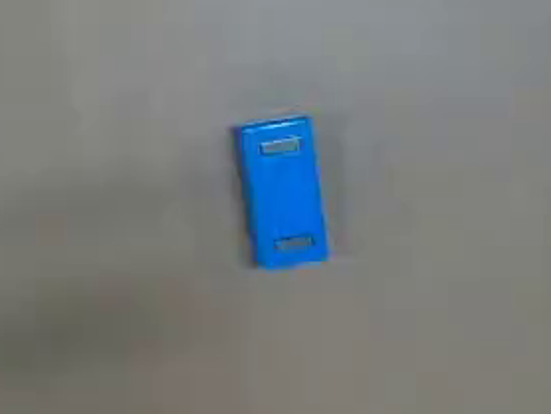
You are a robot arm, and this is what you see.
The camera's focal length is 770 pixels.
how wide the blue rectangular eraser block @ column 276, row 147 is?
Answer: 5.5 centimeters.
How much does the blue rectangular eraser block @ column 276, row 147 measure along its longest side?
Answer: 10.8 centimeters.
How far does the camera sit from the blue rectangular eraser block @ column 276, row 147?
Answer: 55.7 centimeters.
